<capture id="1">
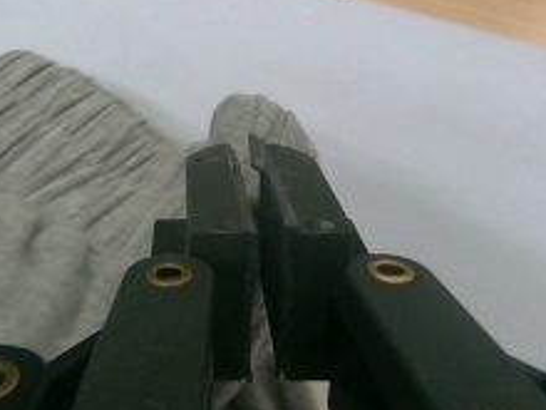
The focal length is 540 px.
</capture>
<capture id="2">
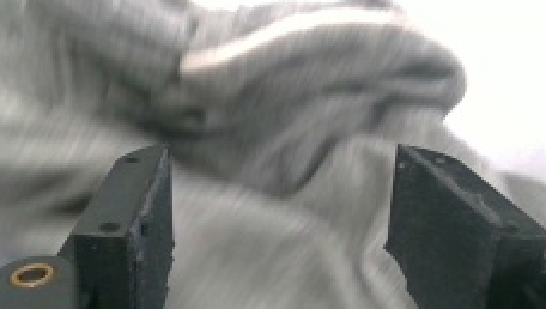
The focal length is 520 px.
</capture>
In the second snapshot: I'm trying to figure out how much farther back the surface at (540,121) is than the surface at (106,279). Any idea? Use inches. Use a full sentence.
Taking the surface at (106,279) as the reference, the surface at (540,121) is farther away by 8.4 inches.
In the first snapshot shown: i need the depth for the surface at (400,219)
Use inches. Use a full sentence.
The distance from the camera to the surface at (400,219) is 7.0 inches.
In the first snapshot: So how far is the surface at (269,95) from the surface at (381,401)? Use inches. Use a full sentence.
The 3D distance between the surface at (269,95) and the surface at (381,401) comes to 6.2 inches.
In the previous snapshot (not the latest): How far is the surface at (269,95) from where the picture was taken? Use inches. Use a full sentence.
Along the camera's viewing axis, the surface at (269,95) is 8.2 inches out.
